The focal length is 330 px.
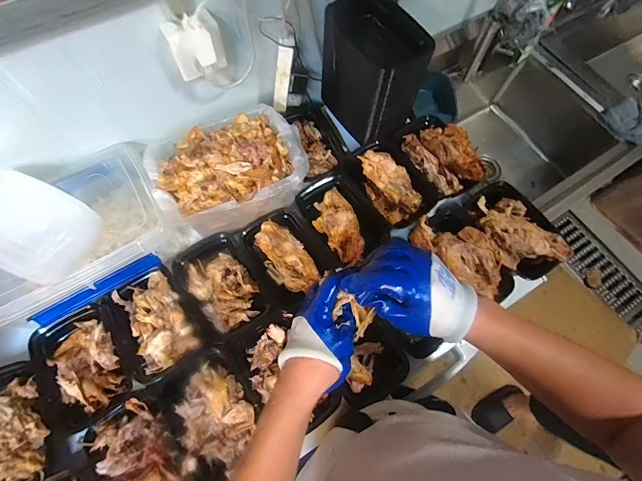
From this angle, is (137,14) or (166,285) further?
(166,285)

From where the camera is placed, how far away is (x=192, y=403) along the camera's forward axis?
0.593 metres

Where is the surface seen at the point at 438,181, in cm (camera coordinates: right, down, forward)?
(27.5, -13.8, 77.0)

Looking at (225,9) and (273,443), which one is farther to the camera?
(225,9)

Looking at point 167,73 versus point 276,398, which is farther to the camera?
point 167,73

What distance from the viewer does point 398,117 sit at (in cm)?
76.8

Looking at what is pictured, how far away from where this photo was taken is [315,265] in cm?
71.4

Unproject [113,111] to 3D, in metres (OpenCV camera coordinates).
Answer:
(-0.406, -0.253, 0.643)

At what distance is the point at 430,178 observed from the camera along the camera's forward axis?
772mm

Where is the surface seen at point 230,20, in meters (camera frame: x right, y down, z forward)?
(-0.170, -0.414, 0.618)

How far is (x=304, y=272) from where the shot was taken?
68.3 cm

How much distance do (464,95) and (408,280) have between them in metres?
1.384

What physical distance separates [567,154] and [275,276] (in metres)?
1.241

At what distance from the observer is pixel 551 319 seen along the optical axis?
1.775m

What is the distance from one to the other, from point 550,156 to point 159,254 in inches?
56.80

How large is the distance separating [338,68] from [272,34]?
0.479ft

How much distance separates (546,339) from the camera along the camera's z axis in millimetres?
393

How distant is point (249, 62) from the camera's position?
2.248 feet

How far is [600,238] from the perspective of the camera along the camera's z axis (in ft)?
7.283

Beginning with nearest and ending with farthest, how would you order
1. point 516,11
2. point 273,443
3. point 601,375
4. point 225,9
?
point 273,443, point 601,375, point 225,9, point 516,11

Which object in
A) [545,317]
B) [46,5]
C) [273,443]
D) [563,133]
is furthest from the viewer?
[545,317]

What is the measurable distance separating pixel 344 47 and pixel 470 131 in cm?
106.6

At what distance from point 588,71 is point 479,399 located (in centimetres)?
141.9
